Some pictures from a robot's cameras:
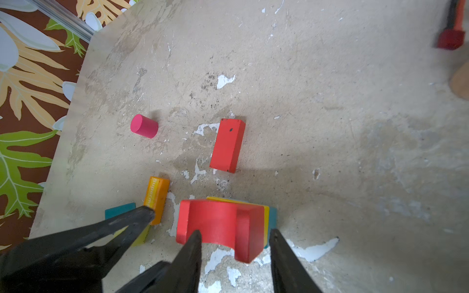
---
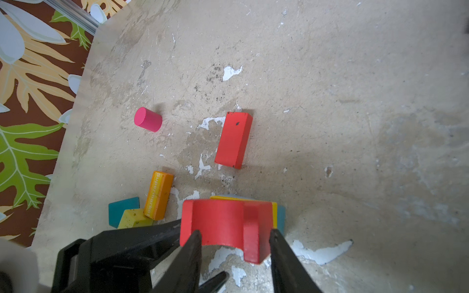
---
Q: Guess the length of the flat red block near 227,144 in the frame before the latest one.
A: 59 millimetres
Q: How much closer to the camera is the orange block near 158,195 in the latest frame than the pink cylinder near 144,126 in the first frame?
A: 41 millimetres
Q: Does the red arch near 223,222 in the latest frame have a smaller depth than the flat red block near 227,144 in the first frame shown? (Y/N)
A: Y
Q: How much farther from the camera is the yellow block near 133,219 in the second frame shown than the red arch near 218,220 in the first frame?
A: 90 millimetres
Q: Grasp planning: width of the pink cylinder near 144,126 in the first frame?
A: 29 millimetres
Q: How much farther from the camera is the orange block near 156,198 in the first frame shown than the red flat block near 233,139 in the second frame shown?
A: 43 millimetres
